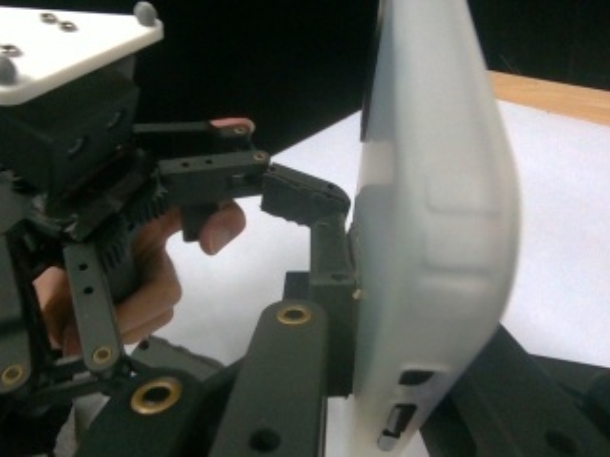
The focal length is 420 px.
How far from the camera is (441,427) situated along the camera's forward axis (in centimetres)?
6.7

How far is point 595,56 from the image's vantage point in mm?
1242

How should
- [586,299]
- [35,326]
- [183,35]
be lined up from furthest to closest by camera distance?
[183,35], [586,299], [35,326]

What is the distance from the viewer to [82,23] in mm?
149

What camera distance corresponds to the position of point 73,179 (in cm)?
16.0

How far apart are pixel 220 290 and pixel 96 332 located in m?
0.225

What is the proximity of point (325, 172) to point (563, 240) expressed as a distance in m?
0.239

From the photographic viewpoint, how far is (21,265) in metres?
0.148

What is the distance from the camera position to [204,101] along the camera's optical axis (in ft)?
3.110

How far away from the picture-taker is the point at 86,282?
0.140 m

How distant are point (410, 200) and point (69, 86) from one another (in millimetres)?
153

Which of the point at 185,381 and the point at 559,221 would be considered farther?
the point at 559,221

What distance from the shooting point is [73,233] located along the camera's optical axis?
149 mm

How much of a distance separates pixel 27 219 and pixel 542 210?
0.326m

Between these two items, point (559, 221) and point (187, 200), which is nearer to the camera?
point (187, 200)

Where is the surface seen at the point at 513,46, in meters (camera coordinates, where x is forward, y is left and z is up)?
(1.343, -0.688, 0.600)

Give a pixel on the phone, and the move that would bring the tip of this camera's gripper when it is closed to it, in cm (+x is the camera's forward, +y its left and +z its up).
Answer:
(427, 219), offset (-6.4, -0.4, 0.7)

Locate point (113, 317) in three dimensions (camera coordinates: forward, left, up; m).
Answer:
(0.132, 0.061, -0.028)
